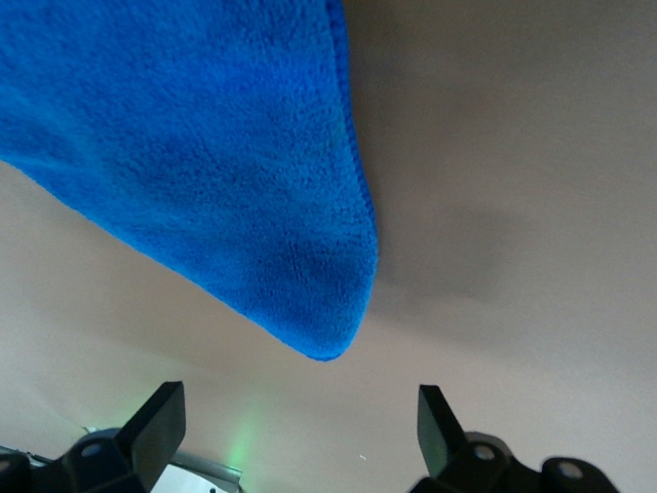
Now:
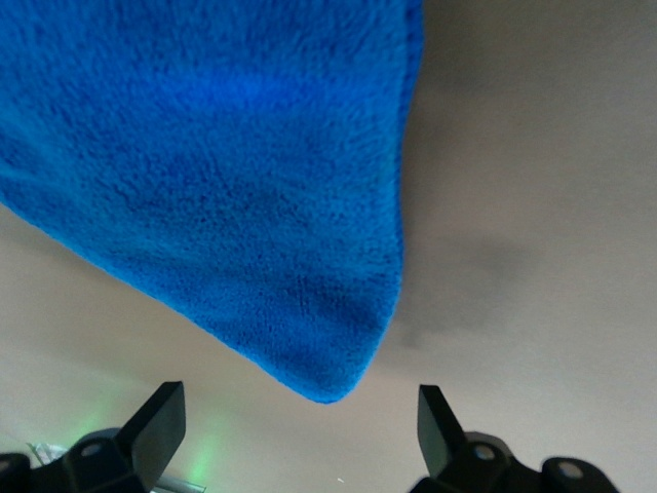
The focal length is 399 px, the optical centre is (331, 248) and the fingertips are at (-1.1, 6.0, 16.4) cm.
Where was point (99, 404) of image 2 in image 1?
[147, 386]
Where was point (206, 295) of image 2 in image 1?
[214, 264]
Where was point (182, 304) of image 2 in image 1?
[195, 273]
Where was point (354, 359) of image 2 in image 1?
[344, 317]
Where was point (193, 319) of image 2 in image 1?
[206, 288]
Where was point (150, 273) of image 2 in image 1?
[166, 245]
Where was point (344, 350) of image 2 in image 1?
[334, 308]
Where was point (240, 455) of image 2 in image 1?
[271, 434]
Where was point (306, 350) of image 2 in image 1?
[302, 310]
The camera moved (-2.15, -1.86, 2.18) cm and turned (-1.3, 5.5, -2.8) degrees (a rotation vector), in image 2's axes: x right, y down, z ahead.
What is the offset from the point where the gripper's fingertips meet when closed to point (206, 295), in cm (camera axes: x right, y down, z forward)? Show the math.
Same point in image 1: (214, 264)
Lens distortion: small
With the camera's turn undone = (214, 264) rotated by (1.3, -5.5, 2.8) degrees = (171, 248)
Shift in y = 248 - 295 = -47 px
Pixels from centre = 248 - 248 = 0 px
Depth = (focal length × move down - pixels from centre × move ahead) / shift = (399 × (-1.86) - 0 × 2.18) / (-47) = (-742.14 - 0) / (-47) = -742.14 / (-47) = 15.8 cm
Right of the camera = (x - centre x) × depth / focal length = (206 - 331) × 15.8 / 399 = -4.9 cm
Down from the camera = (y - centre y) × depth / focal length = (295 - 248) × 15.8 / 399 = 1.9 cm
Offset = (right, down, depth) - fingertips = (-4.9, 1.9, 15.8) - (-1.1, 6.0, 16.4) = (-3.8, -4.1, -0.6) cm
Between the fingers? no
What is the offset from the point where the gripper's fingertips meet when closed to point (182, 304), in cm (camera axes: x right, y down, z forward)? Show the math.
Same point in image 1: (195, 273)
Lens distortion: small
With the camera's turn undone = (195, 273) rotated by (1.3, -5.5, 2.8) degrees = (150, 257)
Shift in y = 257 - 304 = -47 px
Pixels from centre = 257 - 248 = 9 px
Depth = (focal length × move down - pixels from centre × move ahead) / shift = (399 × (-1.86) - 9 × 2.18) / (-47) = (-742.14 - 19.62) / (-47) = -761.76 / (-47) = 16.2 cm
Right of the camera = (x - centre x) × depth / focal length = (182 - 331) × 16.2 / 399 = -6.0 cm
Down from the camera = (y - centre y) × depth / focal length = (304 - 248) × 16.2 / 399 = 2.3 cm
Offset = (right, down, depth) - fingertips = (-6.0, 2.3, 16.2) - (-1.1, 6.0, 16.4) = (-4.9, -3.7, -0.2) cm
Between the fingers? no
